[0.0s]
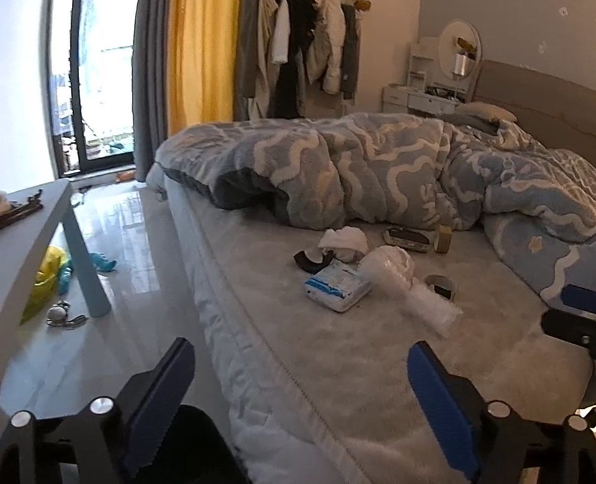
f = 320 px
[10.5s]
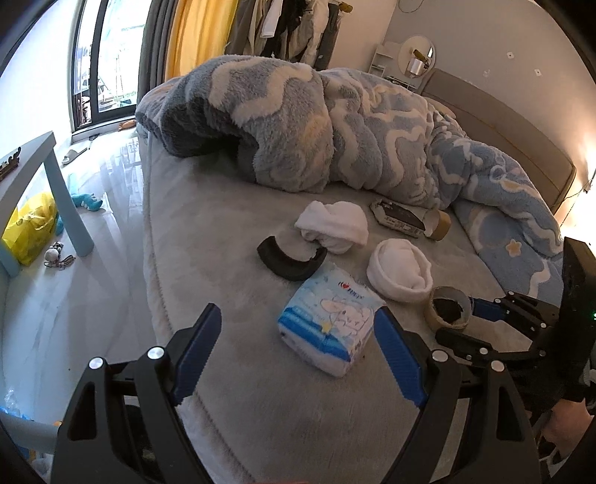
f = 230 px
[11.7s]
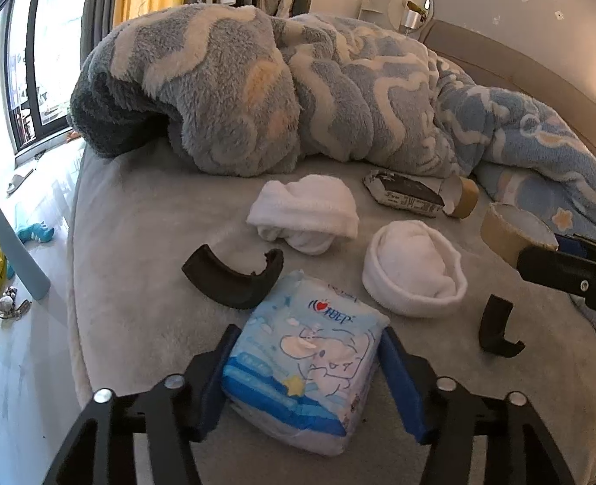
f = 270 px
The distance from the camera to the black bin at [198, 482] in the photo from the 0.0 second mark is 46.5 cm.
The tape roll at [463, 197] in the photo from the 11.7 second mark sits 22.2 cm from the camera.
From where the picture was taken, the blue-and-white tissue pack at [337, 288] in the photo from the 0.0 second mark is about 34.4 cm away.
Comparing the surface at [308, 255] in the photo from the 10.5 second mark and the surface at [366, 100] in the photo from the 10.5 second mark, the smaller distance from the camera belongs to the surface at [308, 255] in the photo from the 10.5 second mark.
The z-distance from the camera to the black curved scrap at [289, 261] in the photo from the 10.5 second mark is 17.8 cm.
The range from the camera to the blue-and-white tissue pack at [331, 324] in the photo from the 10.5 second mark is 13.5 cm.
